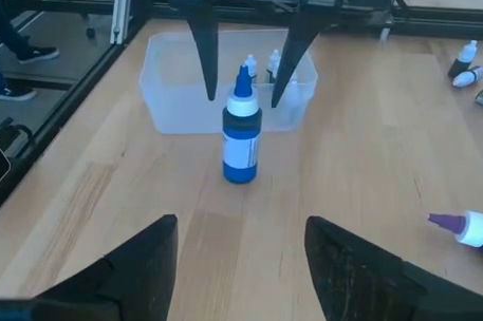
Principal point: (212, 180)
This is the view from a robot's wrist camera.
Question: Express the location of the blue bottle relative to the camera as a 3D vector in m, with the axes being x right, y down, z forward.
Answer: (0.025, -0.047, 0.288)

